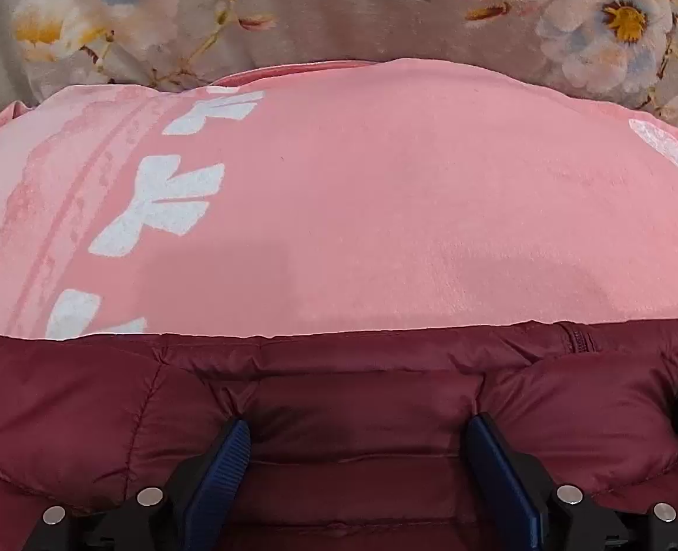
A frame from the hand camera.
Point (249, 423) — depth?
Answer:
110 mm
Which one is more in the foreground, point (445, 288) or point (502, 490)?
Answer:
point (502, 490)
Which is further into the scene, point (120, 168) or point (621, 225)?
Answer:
point (120, 168)
